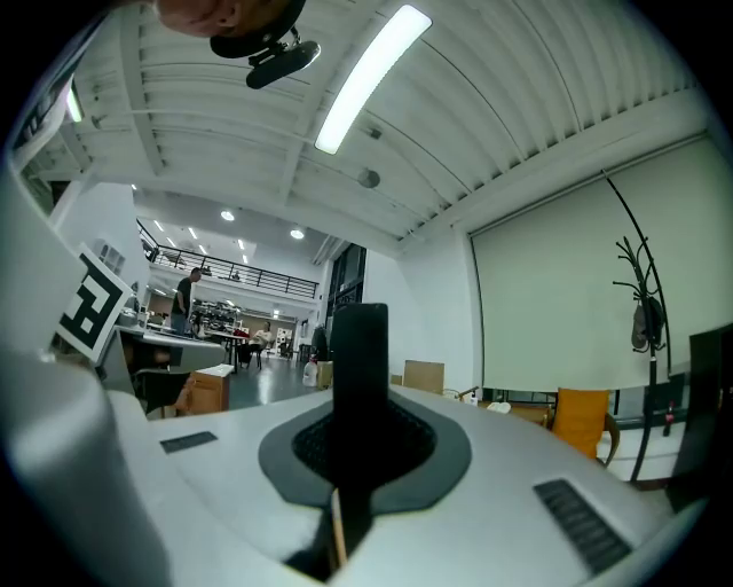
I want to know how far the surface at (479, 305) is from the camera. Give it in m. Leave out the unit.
1.8
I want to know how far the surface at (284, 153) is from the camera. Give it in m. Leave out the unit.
1.4
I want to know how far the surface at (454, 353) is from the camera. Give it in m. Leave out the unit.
1.7
